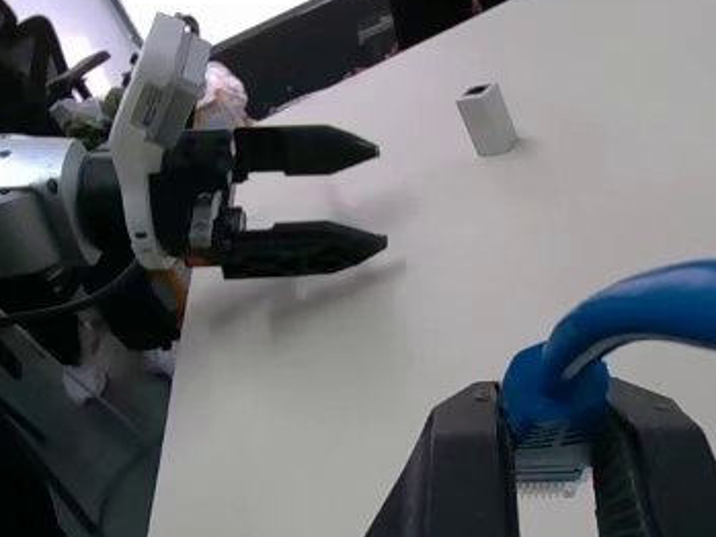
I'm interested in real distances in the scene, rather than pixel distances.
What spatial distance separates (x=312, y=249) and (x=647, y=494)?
0.322 meters

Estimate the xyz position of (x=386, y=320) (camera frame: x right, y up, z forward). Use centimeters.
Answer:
(1.3, -2.3, 34.8)

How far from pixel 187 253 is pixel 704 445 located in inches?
13.30

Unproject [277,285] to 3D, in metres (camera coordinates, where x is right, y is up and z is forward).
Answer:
(-0.040, -0.010, 0.422)

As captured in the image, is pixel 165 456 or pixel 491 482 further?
pixel 165 456

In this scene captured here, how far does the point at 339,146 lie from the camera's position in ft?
1.416

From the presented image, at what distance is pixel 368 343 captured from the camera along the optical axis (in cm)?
33.9

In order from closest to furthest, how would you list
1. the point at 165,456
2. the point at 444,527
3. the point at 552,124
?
the point at 444,527
the point at 165,456
the point at 552,124

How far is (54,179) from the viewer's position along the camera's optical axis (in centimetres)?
38.7

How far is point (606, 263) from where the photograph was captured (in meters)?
0.308

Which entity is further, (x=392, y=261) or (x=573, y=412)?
(x=392, y=261)

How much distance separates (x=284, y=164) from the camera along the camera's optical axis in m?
0.432

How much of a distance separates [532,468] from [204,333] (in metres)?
0.339

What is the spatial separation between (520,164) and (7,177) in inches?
9.59

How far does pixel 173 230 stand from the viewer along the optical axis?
0.385m

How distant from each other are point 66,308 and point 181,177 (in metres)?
0.101

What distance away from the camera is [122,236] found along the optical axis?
40.6 centimetres

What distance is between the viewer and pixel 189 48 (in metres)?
0.365

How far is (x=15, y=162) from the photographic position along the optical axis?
0.398m

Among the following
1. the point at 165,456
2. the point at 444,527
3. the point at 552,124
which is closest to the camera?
the point at 444,527

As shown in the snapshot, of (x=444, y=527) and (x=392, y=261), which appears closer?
(x=444, y=527)

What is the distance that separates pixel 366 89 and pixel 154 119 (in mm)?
303

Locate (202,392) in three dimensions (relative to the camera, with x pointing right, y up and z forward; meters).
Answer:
(-0.069, -0.056, 0.367)
